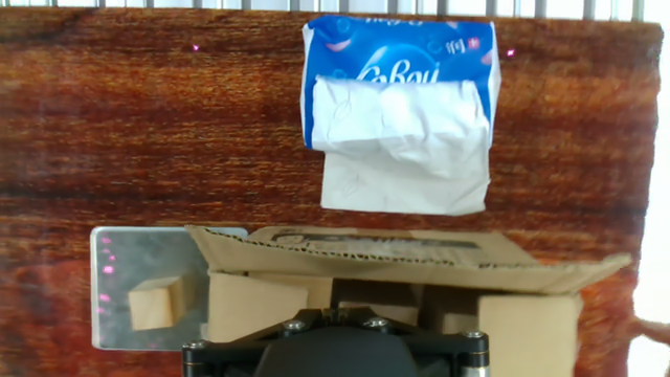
the surface at (158, 313) z-depth	0.37 m.
depth reading for the surface at (155, 240)	0.39 m.
measured depth of the surface at (401, 202)	0.41 m.
viewer distance to the surface at (382, 75)	0.35 m.
the surface at (197, 254) observed depth	0.40 m.
true distance the surface at (382, 75) to the surface at (197, 254)	0.21 m.
the surface at (526, 249) distance from viewpoint	0.41 m.
distance from the surface at (401, 202) to the surface at (155, 240)	0.21 m.
